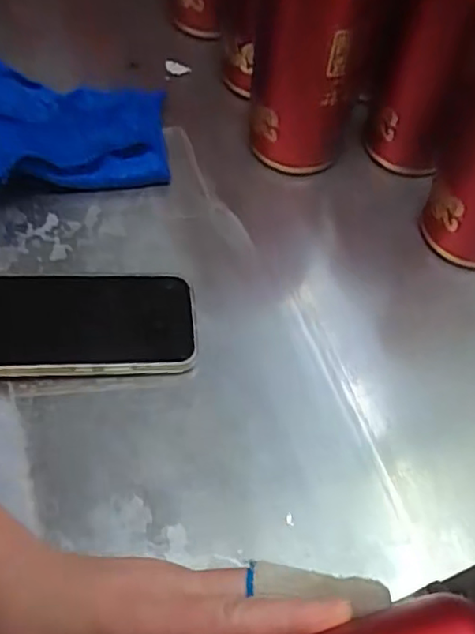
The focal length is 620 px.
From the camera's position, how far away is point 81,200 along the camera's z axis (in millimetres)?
475

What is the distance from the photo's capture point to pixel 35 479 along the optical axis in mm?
352

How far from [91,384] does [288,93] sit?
0.820 feet

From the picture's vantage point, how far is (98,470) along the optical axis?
1.178 feet

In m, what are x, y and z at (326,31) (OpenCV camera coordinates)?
(0.056, -0.179, 0.414)

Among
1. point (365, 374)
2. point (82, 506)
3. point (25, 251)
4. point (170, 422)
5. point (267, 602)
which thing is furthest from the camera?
point (365, 374)

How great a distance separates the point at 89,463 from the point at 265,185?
10.54 inches

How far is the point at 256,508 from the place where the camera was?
34.6 centimetres

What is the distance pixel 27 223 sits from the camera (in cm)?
45.5

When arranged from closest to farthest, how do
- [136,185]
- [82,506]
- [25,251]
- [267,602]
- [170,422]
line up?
[267,602], [82,506], [170,422], [25,251], [136,185]

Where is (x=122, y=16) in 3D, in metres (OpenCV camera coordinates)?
(-0.116, -0.300, 0.662)

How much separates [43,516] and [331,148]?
344mm

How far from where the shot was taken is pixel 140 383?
0.40m

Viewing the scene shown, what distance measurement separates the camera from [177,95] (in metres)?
0.56

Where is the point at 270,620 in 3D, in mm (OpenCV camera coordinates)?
(13, 118, 231)

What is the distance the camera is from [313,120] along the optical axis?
0.47m

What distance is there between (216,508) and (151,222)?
229mm

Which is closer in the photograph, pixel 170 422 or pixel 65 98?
pixel 170 422

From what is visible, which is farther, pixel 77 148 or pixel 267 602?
pixel 77 148

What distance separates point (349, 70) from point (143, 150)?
16.0 centimetres

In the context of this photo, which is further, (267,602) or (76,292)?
(76,292)

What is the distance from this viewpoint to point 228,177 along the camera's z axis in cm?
51.0

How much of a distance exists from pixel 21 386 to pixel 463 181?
331 millimetres
